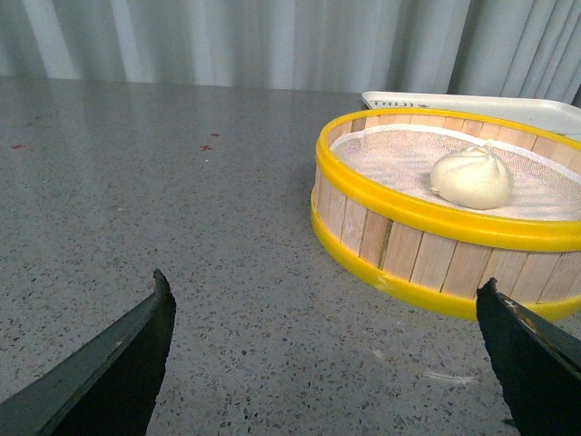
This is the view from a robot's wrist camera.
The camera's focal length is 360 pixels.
1. Identify whichever of the spot at [351, 282] and the spot at [157, 400] lies farther from the camera.
spot at [351, 282]
2. How far back from the lens is the spot at [34, 353] (centimetres)? Digits only.
17.8
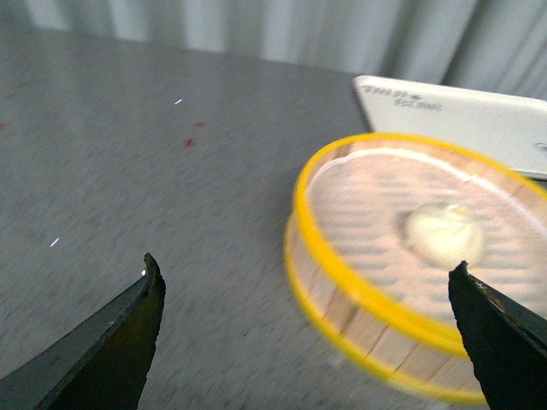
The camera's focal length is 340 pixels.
3. Identify whichever of the spot at [16, 253] and the spot at [339, 32] lies farther from the camera.
spot at [339, 32]
4. How far back from the lens is the spot at [261, 16] (centimetres)? Digits only.
61.3
